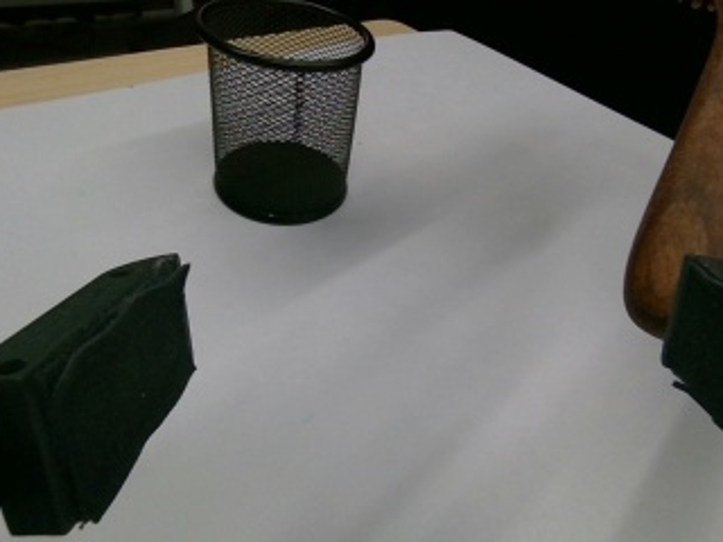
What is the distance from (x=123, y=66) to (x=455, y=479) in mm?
428

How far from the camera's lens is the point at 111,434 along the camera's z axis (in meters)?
0.069

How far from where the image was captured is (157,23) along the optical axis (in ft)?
6.817

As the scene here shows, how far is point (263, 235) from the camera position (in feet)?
0.933

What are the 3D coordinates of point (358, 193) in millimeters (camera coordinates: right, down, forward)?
(-2, -52, 327)

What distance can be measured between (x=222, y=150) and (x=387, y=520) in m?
0.205

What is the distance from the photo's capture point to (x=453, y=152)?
38.4 centimetres

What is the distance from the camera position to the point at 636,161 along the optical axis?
1.387 ft

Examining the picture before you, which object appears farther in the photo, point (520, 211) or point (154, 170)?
point (520, 211)

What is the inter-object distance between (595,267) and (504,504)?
178mm

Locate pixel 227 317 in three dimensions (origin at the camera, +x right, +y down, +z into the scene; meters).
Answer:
(-0.064, 0.022, 0.240)

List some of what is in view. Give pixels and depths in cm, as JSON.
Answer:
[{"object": "handle", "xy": [710, 170], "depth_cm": 12.3}]

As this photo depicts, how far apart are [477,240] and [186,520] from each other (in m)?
0.219

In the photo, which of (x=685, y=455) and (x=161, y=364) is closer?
(x=161, y=364)

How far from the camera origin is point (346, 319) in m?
0.249

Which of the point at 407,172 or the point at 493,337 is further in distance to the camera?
the point at 407,172

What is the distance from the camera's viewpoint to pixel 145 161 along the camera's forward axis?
0.319 meters

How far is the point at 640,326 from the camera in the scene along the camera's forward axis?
0.123 metres
